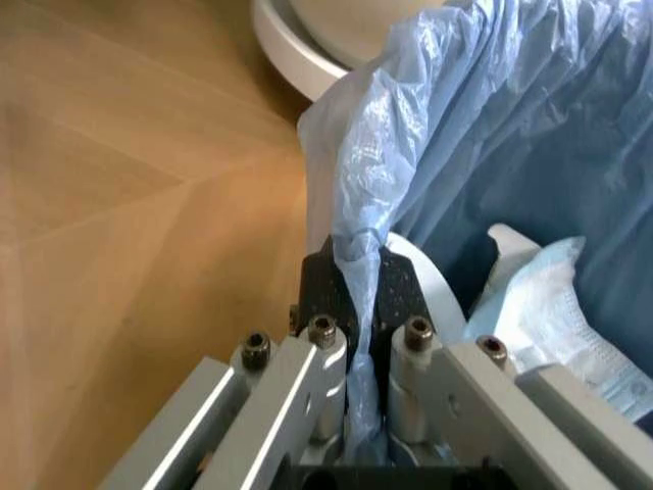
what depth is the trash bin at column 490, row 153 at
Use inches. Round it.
7 inches
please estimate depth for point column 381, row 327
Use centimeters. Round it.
10 centimeters
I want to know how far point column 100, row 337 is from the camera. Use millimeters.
349 millimeters
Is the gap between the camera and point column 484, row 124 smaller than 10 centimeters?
Nope
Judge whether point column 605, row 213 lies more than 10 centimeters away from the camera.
Yep
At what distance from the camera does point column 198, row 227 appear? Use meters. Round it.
0.42 meters
